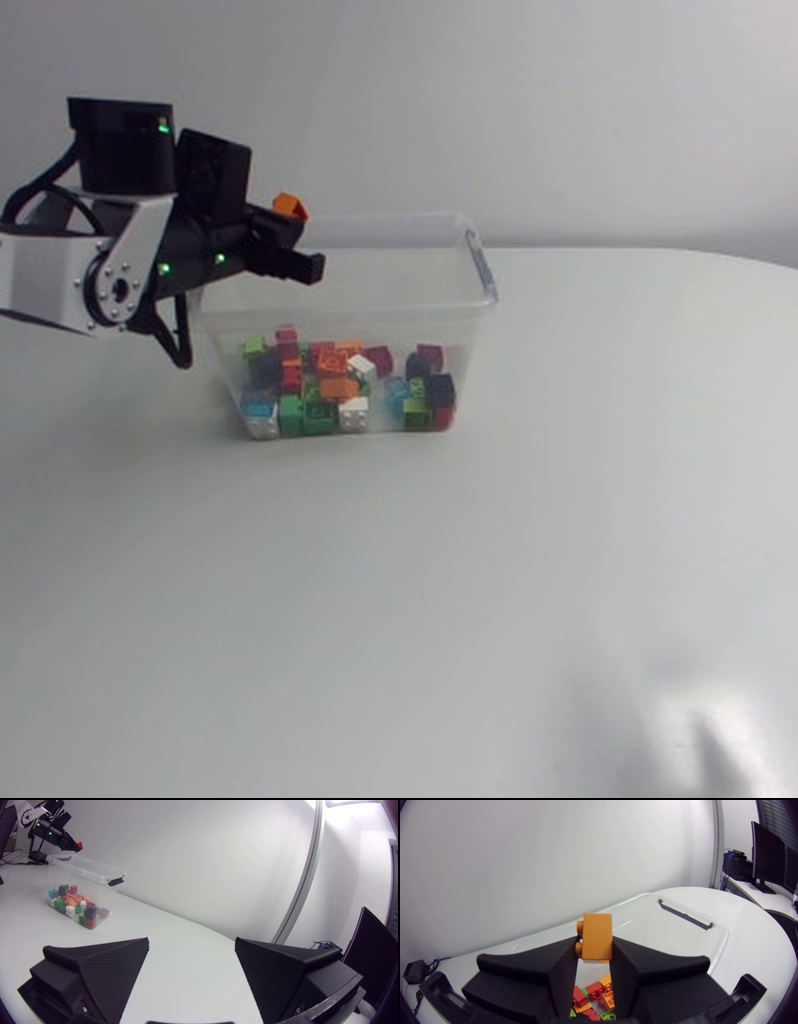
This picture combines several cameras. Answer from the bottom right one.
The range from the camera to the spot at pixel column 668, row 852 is 66.7cm.
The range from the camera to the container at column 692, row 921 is 19.8cm.
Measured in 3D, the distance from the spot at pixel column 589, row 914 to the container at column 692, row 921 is 20.0cm.
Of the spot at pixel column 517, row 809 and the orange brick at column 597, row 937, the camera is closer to the orange brick at column 597, row 937.
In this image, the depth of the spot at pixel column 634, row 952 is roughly 6.2cm.
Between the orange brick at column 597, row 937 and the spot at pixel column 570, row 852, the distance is 41.5cm.
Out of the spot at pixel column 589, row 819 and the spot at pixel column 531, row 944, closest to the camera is the spot at pixel column 531, row 944.
